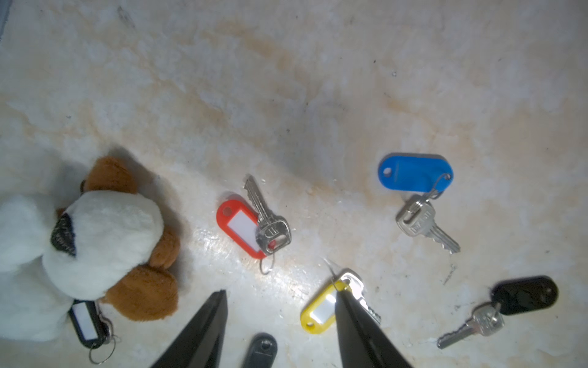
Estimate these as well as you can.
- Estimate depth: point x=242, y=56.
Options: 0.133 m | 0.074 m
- 0.133 m
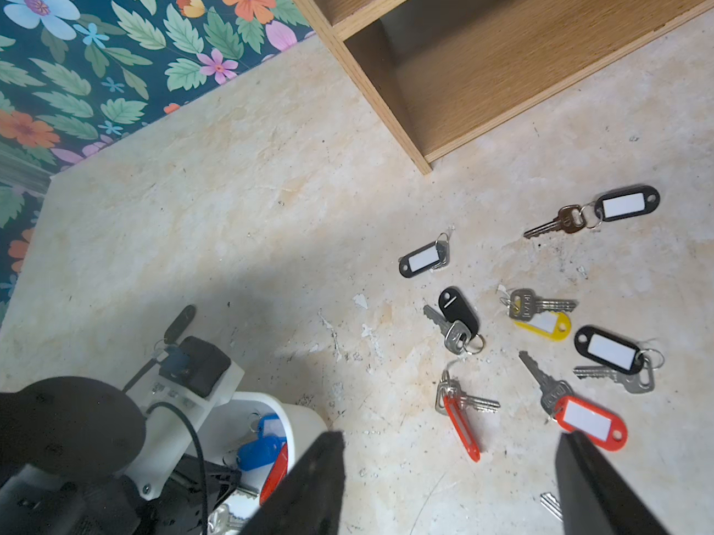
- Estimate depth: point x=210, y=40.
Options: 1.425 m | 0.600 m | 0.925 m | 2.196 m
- 0.600 m
